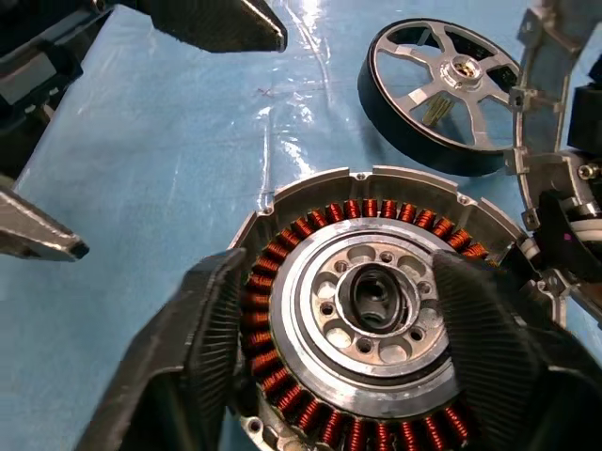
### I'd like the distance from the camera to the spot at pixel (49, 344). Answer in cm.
Estimated at 13.5 cm.

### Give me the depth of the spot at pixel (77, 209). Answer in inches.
I'd say 6.8 in.

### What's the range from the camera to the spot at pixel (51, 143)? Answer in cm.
Maybe 20.3 cm.

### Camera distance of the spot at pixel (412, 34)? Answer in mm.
Maybe 181 mm.

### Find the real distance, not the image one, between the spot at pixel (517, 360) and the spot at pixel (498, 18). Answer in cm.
26.6 cm or so.

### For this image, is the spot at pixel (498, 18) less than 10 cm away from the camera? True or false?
False.

